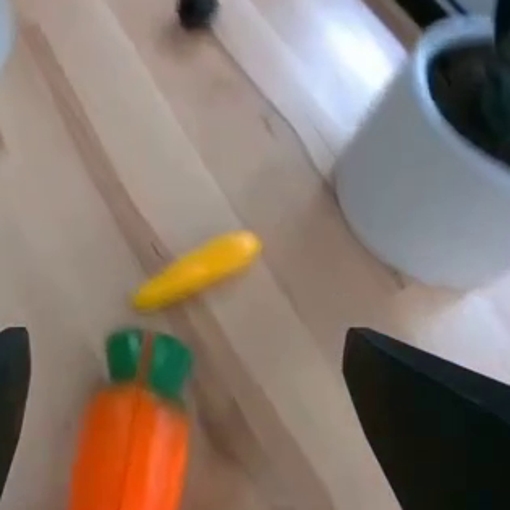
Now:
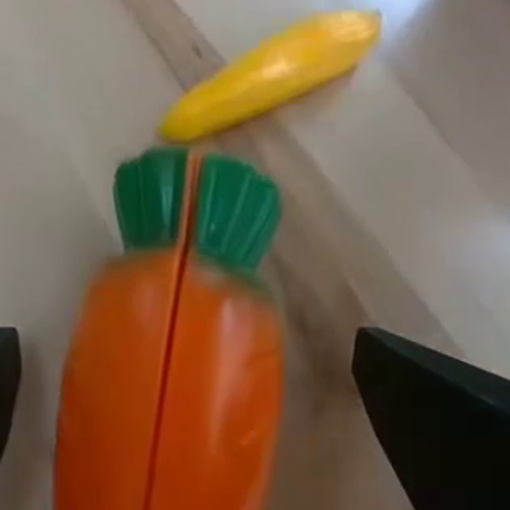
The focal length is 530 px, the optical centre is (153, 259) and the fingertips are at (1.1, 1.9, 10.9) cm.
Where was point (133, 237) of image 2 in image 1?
[114, 374]
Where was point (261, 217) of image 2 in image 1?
[182, 367]
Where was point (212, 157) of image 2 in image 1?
[158, 334]
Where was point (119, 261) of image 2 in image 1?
[106, 387]
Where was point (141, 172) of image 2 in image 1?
[122, 342]
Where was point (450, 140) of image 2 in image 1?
[300, 313]
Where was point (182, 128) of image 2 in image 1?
[145, 303]
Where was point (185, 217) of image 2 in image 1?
[141, 367]
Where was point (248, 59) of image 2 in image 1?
[185, 264]
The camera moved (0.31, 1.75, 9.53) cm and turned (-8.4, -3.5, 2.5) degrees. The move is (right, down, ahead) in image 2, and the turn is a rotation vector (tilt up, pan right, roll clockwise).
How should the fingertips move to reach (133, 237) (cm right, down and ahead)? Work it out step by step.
Same point in image 1: (114, 374)
Lens distortion: small
Without the rotation = (114, 374) rotated by (8.4, 3.5, -2.5) degrees = (150, 295)
Shift in y = 295 − 237 = 58 px
Pixels from centre = 295 − 259 = 36 px
Depth = (focal length × move down − pixels from centre × move ahead) ÷ shift = (530 × 1.75 − 36 × 9.53) ÷ 58 = (927.5 − 343.08) ÷ 58 = 584.42 ÷ 58 = 10.1 cm
Right of the camera = (x − centre x) × depth ÷ focal length = (133 − 153) × 10.1 ÷ 530 = -0.4 cm
Down from the camera = (y − centre y) × depth ÷ focal length = (237 − 259) × 10.1 ÷ 530 = -0.4 cm
From the fingertips = (right, down, depth) − fingertips = (-0.4, -0.4, 10.1) − (1.1, 1.9, 10.9) = (-1.5, -2.3, -0.8) cm
Would the fingertips close on that exact spot? no
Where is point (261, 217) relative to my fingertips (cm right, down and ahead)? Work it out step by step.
Same point in image 1: (182, 367)
Lens distortion: small
Without the rotation = (182, 367) rotated by (8.4, 3.5, -2.5) degrees = (217, 286)
Shift in y = 286 − 217 = 69 px
Pixels from centre = 286 − 259 = 27 px
Depth = (focal length × move down − pixels from centre × move ahead) ÷ shift = (530 × 1.75 − 27 × 9.53) ÷ 69 = (927.5 − 257.31) ÷ 69 = 670.19 ÷ 69 = 9.7 cm
Right of the camera = (x − centre x) × depth ÷ focal length = (261 − 153) × 9.7 ÷ 530 = 2.0 cm
Down from the camera = (y − centre y) × depth ÷ focal length = (217 − 259) × 9.7 ÷ 530 = -0.8 cm
From the fingertips = (right, down, depth) − fingertips = (2.0, -0.8, 9.7) − (1.1, 1.9, 10.9) = (0.9, -2.7, -1.2) cm
Would the fingertips close on that exact spot? no
